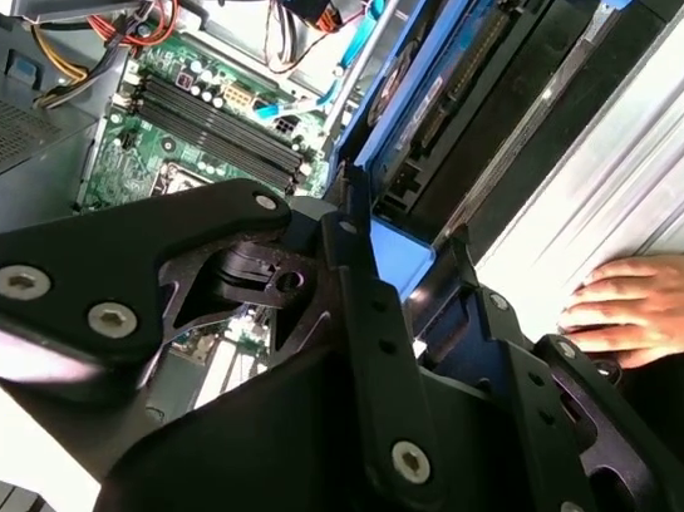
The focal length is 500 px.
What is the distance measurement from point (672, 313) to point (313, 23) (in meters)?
0.397

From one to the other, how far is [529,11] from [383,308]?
8.6 centimetres

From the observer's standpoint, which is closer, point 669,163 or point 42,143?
point 42,143

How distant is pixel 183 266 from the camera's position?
0.089 meters

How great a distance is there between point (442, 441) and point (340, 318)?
0.086 ft

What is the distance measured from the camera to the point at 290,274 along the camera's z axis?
0.111 m

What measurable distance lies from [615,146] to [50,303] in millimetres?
432

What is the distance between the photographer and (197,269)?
9.4 centimetres

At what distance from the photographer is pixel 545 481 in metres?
0.071

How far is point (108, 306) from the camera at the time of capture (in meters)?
0.069

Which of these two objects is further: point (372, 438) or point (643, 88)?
point (643, 88)

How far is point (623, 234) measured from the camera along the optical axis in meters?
0.434

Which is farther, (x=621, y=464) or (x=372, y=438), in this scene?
(x=621, y=464)

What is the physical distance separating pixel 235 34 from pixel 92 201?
7.48 inches

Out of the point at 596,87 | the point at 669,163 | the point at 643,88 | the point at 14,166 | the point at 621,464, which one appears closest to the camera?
the point at 621,464

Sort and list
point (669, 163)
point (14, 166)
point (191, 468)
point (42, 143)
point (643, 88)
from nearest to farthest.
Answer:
point (191, 468) < point (14, 166) < point (42, 143) < point (643, 88) < point (669, 163)

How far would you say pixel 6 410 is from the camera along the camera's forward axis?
0.063 m

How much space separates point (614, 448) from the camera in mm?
96

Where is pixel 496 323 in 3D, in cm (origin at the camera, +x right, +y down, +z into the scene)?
(3.6, 1.6, 11.4)

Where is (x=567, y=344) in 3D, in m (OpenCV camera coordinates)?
(0.056, 0.022, 0.120)

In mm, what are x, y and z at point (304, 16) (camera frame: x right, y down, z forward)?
(-14, -88, 182)

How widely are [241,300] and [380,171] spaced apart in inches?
2.41

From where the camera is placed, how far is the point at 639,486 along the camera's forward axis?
0.292ft
